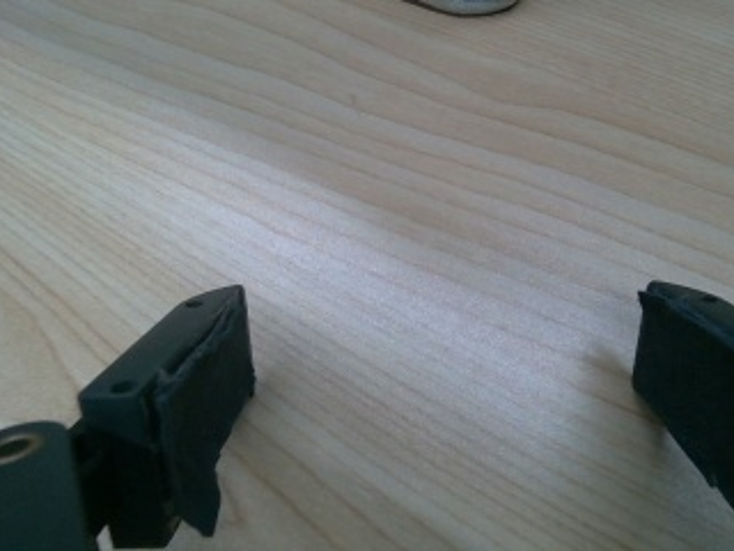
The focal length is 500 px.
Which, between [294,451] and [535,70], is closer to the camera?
[294,451]

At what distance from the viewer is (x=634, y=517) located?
0.088m

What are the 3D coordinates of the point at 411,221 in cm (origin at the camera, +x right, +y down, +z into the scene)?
(1.1, -1.3, 12.3)

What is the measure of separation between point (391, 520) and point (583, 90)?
0.410 feet

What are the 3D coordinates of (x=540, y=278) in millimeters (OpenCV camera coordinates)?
(40, 1, 113)

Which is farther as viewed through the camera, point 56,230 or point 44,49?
point 44,49

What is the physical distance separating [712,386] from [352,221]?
8.3 centimetres

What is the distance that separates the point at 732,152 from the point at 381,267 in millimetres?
100

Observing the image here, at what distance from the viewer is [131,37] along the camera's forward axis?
6.40 inches

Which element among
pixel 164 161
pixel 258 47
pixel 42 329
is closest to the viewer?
pixel 42 329

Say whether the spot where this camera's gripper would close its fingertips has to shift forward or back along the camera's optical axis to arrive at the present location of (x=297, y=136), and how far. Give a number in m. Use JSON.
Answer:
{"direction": "forward", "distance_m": 0.027}

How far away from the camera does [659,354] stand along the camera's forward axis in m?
0.079

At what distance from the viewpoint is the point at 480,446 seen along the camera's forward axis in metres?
0.097

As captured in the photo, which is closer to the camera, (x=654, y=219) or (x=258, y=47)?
(x=654, y=219)

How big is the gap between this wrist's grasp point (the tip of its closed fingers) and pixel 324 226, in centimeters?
3.5

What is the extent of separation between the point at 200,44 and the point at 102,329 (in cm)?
9.6

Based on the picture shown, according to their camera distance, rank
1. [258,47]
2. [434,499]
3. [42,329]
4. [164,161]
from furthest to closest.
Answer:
[258,47] > [164,161] > [42,329] > [434,499]

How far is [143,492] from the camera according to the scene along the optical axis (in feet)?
0.208

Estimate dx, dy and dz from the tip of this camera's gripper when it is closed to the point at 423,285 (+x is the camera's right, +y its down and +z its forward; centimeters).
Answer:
(-0.4, -0.4, 0.3)

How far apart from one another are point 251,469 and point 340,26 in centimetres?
13.3

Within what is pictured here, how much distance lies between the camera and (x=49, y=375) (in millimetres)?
110

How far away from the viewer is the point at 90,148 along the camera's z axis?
0.462 ft

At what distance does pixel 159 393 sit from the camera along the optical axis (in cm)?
6.2

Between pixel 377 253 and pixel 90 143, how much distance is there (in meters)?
0.087

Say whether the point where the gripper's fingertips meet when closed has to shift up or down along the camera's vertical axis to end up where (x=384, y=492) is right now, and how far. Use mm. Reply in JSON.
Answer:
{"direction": "down", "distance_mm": 35}

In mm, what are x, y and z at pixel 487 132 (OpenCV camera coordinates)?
(33, -40, 135)

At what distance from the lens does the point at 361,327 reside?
0.364 ft
